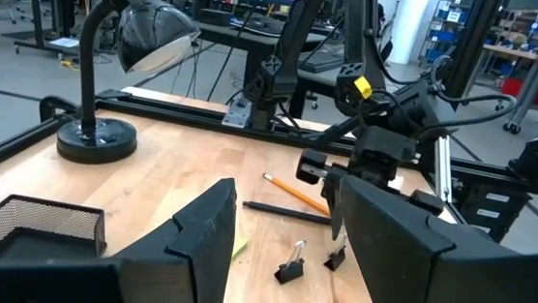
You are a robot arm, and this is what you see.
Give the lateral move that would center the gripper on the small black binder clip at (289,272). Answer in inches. Maybe 1.1 inches to the right.
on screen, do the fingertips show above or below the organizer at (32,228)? The fingertips appear above the organizer at (32,228) in the image.
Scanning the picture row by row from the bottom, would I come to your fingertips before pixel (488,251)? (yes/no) No.
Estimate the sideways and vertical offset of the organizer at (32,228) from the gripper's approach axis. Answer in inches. The gripper should go 10.4 inches to the left and 6.5 inches down.
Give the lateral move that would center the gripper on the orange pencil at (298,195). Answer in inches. Maybe 2.2 inches to the right.
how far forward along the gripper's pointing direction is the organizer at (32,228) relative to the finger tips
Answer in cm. 19.3 centimeters.
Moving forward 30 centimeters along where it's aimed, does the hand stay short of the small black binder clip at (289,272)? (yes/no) No
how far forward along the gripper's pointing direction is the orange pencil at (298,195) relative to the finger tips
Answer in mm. 351 millimeters more.
